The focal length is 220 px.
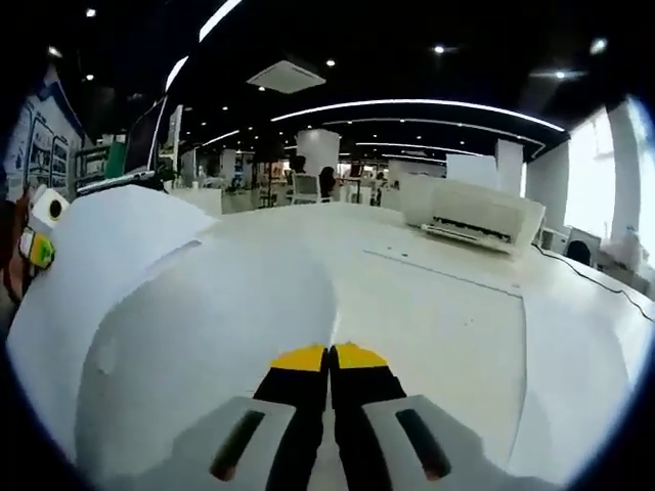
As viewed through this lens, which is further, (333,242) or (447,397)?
(333,242)

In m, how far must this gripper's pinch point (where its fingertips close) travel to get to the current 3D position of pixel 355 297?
0.08

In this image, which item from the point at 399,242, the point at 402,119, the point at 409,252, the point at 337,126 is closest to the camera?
the point at 409,252

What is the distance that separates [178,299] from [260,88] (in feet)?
14.39

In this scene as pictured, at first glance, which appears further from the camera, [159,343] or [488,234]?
[488,234]

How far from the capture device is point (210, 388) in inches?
3.55

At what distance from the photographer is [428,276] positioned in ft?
0.86

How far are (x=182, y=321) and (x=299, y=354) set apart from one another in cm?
11.6

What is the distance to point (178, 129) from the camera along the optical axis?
2.37m

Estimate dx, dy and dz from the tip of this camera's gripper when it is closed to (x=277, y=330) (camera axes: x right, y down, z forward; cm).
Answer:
(-5.0, 0.7, 2.4)

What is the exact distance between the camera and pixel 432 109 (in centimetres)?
359.8

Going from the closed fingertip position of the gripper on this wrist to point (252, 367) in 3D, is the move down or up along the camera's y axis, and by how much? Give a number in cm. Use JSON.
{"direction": "down", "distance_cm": 1.9}

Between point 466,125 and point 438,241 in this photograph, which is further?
point 466,125

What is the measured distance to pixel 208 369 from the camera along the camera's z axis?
103 millimetres

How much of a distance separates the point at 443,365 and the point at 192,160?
397.8 centimetres

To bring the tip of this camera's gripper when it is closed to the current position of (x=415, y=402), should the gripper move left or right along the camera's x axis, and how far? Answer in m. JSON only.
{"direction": "right", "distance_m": 0.018}

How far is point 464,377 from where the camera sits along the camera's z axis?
10.4 cm

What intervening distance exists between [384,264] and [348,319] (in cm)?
14.5

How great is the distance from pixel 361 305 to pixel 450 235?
1.168 feet

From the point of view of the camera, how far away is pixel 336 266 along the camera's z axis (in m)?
0.28

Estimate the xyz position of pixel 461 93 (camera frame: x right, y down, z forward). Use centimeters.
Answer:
(230.9, -270.2, 248.2)

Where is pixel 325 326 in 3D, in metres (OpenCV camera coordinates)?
(-0.002, 0.062, 0.161)

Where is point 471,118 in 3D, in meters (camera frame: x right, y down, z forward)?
(3.193, -2.918, 3.369)

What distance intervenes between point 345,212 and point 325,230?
29.3 cm

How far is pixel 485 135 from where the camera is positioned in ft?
12.81

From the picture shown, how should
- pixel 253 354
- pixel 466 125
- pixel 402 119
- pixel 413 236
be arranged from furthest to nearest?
1. pixel 402 119
2. pixel 466 125
3. pixel 413 236
4. pixel 253 354

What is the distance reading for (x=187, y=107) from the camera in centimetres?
321.0
